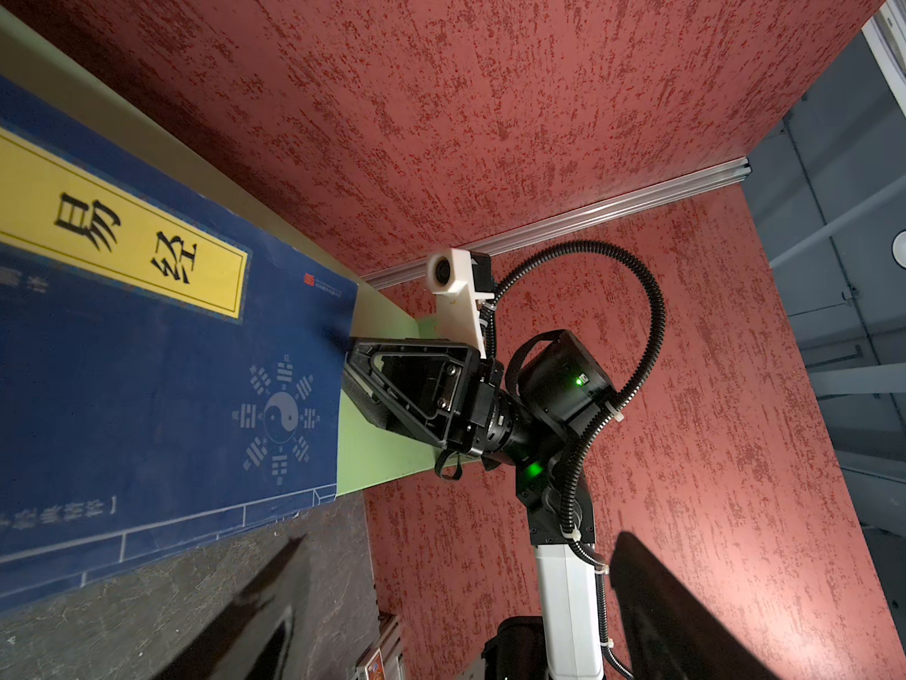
[request] left/right + up/down from the gripper's centerline to the yellow title label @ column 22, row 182
I need it in inches.
[reply] left 4.9in, up 3.0in
[request] How far must you still advance to be level with the yellow title label in inches?
[reply] 2.0in
